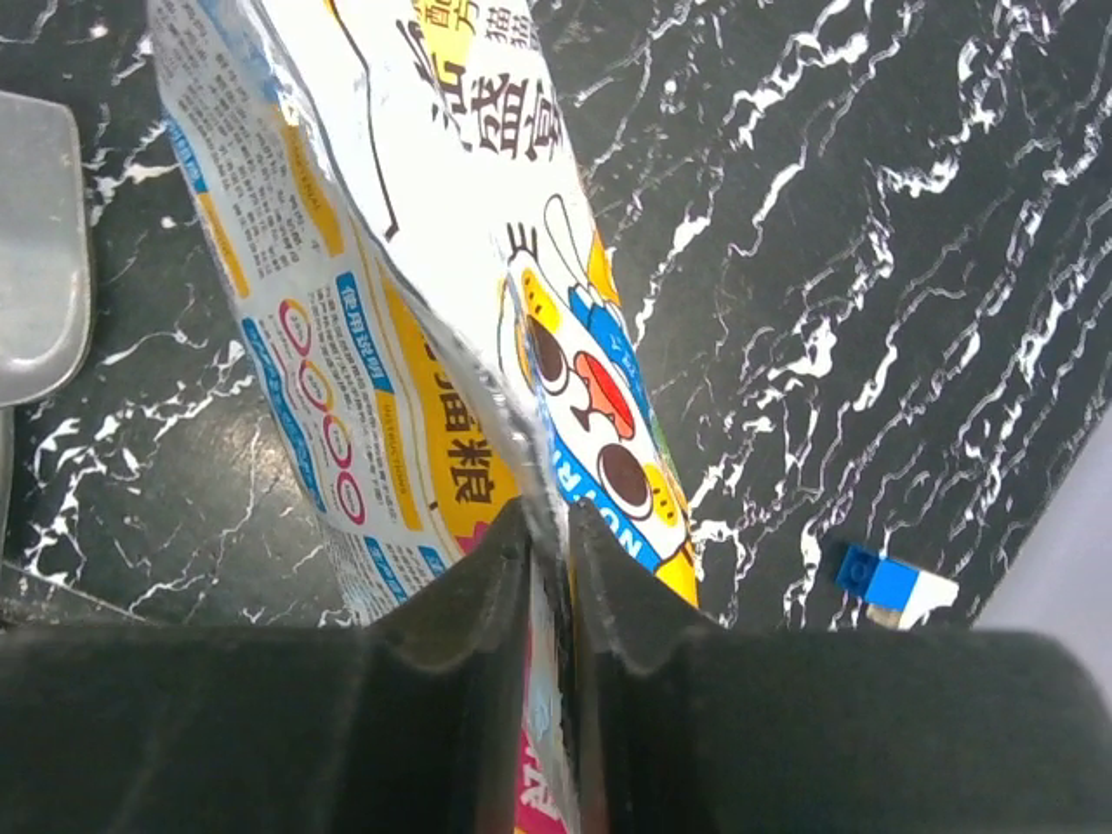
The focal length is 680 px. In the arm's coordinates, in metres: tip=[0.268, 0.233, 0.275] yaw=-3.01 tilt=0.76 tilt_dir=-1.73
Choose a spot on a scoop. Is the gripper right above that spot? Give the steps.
Scoop: pixel (44, 235)
Going straight down, the gripper lands at: (436, 396)
Gap right in the picture ≈ -0.187 m
Gap up in the picture ≈ 0.083 m
Picture right, in the arm's axes = (cos(yaw), sin(yaw)) = (cos(-3.01), sin(-3.01)) = (-0.991, -0.131)
Picture up, in the arm's axes = (-sin(yaw), cos(yaw)) = (0.131, -0.991)
Move = gap right · picture right + gap up · picture up = -0.187 · (-0.991, -0.131) + 0.083 · (0.131, -0.991) = (0.196, -0.058) m
Goal = tip + move = (0.268, 0.233) + (0.196, -0.058) = (0.464, 0.175) m
Distance to move = √(0.196² + (-0.058)²) = 0.204 m
Lined up (within 0.02 m)? 0.204 ≥ 0.02, so no
